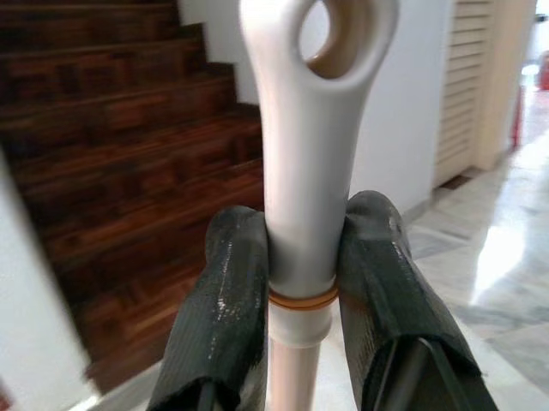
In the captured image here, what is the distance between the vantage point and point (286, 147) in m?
0.073

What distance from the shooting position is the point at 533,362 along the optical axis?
92.2 centimetres

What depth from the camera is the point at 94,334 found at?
87.7 cm

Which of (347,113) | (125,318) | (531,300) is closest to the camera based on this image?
(347,113)

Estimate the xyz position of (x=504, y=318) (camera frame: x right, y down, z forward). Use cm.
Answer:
(67.6, 34.5, 104.9)

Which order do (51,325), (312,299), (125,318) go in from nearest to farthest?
(312,299), (51,325), (125,318)

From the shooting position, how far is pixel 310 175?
0.251ft

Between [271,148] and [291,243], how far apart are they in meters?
0.023

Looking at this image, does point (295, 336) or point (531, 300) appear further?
point (531, 300)

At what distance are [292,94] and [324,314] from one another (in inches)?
2.63

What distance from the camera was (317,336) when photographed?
0.111 metres

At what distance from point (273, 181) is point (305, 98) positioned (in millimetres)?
22

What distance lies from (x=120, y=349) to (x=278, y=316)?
2.921ft

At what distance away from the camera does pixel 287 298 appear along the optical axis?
0.092 meters

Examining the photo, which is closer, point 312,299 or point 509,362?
point 312,299

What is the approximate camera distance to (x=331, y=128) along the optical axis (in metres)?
0.070

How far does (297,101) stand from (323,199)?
2.4 centimetres

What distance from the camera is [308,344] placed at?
11.0 cm

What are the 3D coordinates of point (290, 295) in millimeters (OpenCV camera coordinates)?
(3, 24, 91)

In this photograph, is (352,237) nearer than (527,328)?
Yes

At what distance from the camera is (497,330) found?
101.2cm

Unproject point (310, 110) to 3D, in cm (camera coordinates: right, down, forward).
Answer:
(0.6, -1.8, 6.7)

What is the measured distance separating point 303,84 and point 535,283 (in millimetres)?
1432
